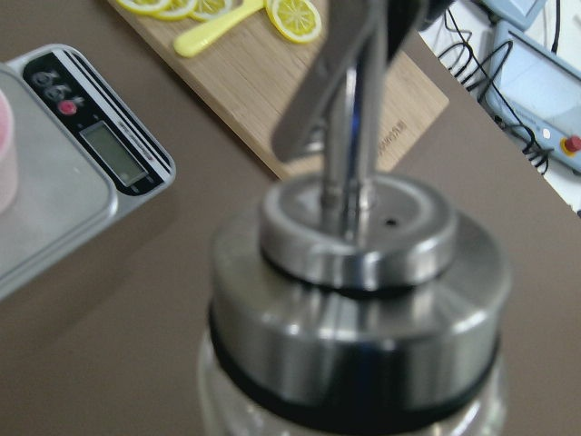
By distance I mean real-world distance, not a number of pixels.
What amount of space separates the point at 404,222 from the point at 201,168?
0.763ft

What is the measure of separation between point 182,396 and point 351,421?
18.8 cm

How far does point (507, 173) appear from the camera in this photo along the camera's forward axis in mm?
527

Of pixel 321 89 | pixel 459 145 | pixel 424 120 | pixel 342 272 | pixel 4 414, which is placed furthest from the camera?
pixel 459 145

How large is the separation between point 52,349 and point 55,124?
0.523 ft

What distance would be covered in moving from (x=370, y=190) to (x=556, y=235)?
1.494 feet

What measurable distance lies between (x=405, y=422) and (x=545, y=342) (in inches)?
15.03

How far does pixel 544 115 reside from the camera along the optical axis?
2.354 ft

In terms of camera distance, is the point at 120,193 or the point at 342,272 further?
the point at 120,193

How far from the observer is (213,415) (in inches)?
11.72

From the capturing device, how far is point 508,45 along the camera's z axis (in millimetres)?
742

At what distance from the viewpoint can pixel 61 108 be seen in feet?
1.061

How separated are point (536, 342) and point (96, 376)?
1.446ft

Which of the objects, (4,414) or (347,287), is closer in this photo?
(347,287)

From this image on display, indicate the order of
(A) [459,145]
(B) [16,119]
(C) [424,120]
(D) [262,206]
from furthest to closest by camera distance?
(A) [459,145] > (C) [424,120] > (B) [16,119] > (D) [262,206]

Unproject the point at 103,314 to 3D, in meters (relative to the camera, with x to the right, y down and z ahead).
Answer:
(-0.139, 0.073, 0.311)

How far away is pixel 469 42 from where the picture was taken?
2.460 ft

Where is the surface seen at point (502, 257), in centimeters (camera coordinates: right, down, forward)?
(21.5, 4.2, 42.8)

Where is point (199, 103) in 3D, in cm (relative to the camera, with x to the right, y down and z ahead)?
(-8.7, -10.7, 39.5)

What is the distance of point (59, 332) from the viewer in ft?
0.975

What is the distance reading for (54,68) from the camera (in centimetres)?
33.1

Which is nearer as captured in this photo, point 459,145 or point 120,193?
point 120,193

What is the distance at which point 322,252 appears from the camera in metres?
0.175
